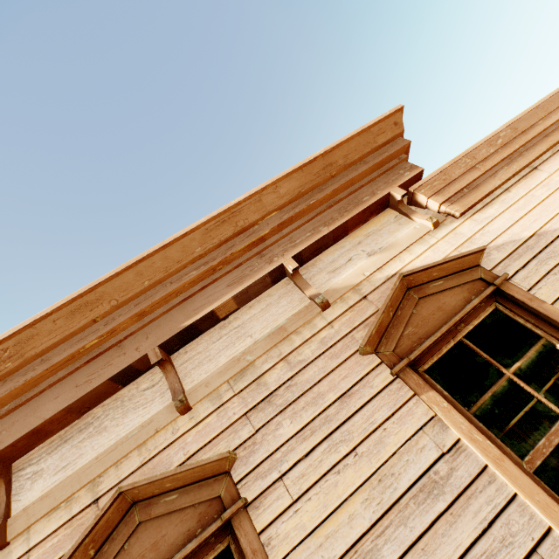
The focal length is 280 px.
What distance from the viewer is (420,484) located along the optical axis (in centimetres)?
164

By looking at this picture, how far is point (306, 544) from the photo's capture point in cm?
158

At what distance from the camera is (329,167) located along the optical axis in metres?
2.99

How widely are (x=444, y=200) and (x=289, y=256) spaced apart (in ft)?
5.50

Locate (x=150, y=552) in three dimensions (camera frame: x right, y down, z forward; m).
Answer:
(-0.78, 1.66, 1.70)

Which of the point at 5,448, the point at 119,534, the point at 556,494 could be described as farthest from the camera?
the point at 5,448

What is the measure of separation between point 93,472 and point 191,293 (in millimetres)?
1487

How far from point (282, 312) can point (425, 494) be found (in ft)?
5.12

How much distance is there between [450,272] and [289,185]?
5.59 ft

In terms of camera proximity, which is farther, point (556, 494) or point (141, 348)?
point (141, 348)

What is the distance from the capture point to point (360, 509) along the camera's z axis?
1.62 meters

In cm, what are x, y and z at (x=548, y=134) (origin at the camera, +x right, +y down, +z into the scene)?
(308, -166, 319)

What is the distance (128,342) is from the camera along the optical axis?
95.5 inches

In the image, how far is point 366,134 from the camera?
10.3 ft

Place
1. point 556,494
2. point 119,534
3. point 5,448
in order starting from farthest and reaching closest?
point 5,448, point 119,534, point 556,494

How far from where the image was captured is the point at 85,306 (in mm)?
2410

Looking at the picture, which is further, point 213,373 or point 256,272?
point 256,272

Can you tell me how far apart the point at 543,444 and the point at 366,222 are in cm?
219

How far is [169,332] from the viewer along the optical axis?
2406 millimetres

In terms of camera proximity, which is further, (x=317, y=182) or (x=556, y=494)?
(x=317, y=182)

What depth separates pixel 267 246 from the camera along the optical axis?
9.07ft

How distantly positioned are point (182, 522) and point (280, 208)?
2585mm

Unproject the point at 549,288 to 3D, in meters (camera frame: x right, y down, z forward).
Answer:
(2.11, 0.07, 2.18)
